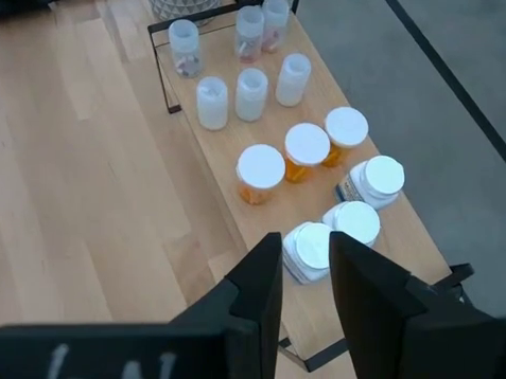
- the small pale bottle at pixel (296, 68) longest dimension: 6.1 cm
- the cap at pixel (306, 142) width across: 4.3 cm
